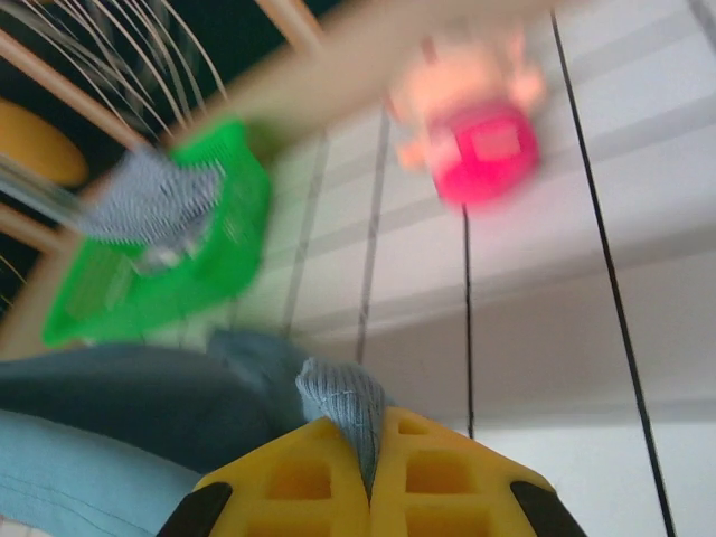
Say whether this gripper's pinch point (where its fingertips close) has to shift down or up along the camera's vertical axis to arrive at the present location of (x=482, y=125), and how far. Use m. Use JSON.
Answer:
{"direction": "up", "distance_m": 0.143}

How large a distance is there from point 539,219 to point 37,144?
2.581ft

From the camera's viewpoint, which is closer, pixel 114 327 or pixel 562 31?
pixel 562 31

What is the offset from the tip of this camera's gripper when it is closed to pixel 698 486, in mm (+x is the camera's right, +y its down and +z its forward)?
(162, 68, 118)

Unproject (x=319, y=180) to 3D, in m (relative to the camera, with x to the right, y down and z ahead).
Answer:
(-0.048, -0.117, 0.559)

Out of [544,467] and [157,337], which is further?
[157,337]

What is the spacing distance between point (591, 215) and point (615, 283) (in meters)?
0.059

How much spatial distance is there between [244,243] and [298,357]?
170 mm

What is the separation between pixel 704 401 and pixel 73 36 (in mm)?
723

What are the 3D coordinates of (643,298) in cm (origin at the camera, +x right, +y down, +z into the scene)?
(17.4, 1.5, 26.7)

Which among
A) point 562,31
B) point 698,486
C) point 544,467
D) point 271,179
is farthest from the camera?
point 271,179

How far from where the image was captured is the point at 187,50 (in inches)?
21.60

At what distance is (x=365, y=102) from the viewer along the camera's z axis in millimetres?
571

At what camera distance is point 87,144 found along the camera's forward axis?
0.707 metres

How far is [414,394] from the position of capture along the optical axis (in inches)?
12.90

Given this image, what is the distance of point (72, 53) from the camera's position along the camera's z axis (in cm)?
56.9

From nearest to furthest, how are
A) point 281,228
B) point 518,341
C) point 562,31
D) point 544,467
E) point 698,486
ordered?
point 698,486
point 544,467
point 518,341
point 562,31
point 281,228

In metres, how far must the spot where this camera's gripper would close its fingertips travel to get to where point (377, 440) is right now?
0.019

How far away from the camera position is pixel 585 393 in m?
0.260

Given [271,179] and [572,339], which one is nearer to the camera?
[572,339]

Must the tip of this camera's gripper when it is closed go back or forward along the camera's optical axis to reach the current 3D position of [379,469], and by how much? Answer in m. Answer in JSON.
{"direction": "back", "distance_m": 0.027}

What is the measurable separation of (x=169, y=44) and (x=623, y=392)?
1.963 feet

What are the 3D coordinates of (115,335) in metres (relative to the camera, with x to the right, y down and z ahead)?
(-0.329, 0.084, 0.598)

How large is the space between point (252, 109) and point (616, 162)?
46.4 centimetres

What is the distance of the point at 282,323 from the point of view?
46.1cm

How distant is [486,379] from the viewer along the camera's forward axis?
301mm

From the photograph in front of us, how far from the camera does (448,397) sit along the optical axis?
0.311 metres
